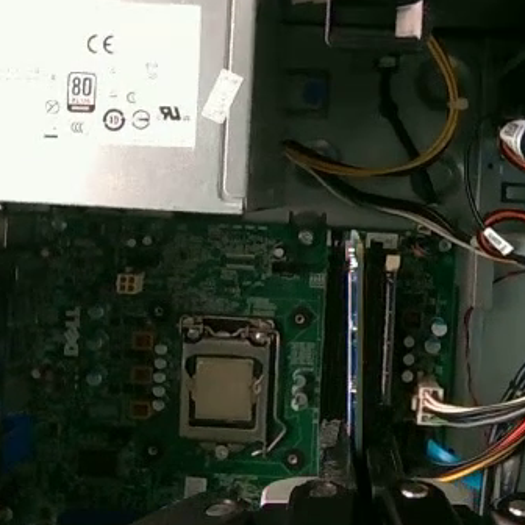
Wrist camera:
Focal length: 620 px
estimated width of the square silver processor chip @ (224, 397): 3.2 centimeters.
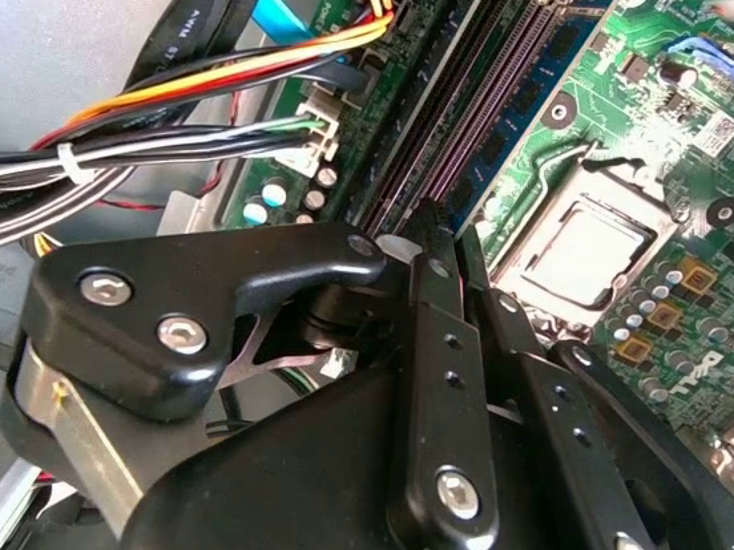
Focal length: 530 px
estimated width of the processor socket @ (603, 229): 5.4 centimeters.
